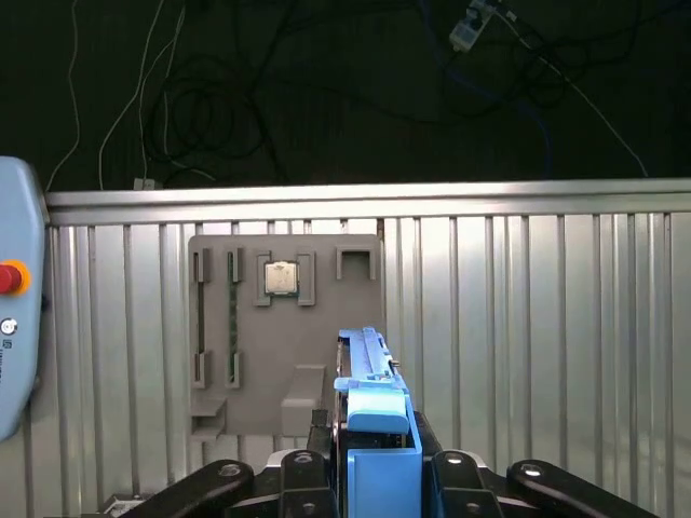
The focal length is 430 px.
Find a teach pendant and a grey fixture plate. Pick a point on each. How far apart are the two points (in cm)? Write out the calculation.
Teach pendant: pixel (17, 313), depth ≈ 43.3 cm
Grey fixture plate: pixel (324, 341), depth ≈ 46.1 cm
Difference in the image plane ≈ 31.5 cm
Depth difference = 46.1 − 43.3 = 2.8 cm
Straight-line distance = √(difference in the image plane² + depth difference²) = √(31.5² + 2.8²) = 31.6 cm
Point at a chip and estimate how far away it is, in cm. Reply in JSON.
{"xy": [283, 278], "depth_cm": 44.8}
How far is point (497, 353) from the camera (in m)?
0.471
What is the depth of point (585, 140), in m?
1.312
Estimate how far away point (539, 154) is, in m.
1.311
